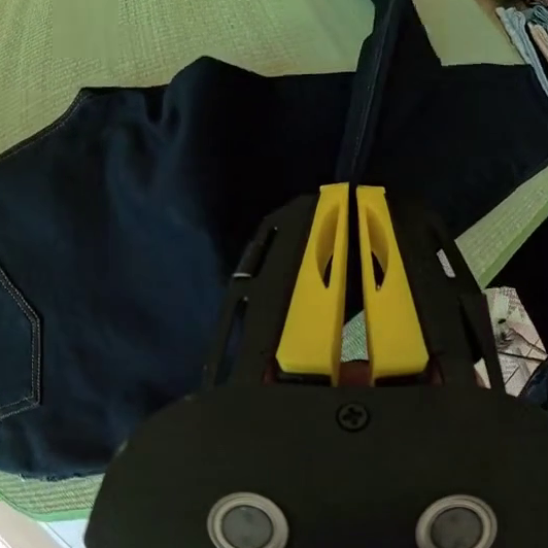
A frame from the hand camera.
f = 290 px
Report the depth difference of the spot at pixel (x=475, y=23) with respect to the spot at pixel (x=116, y=244). Report lengths in centimetres. No need to be exact.
=> 11cm
Could you figure out which of the spot at pixel (x=114, y=198) and the spot at pixel (x=528, y=32) is farther away?
=> The spot at pixel (x=528, y=32)
From where the camera stands, is the spot at pixel (x=459, y=200) or the spot at pixel (x=144, y=96) closer?
=> The spot at pixel (x=144, y=96)
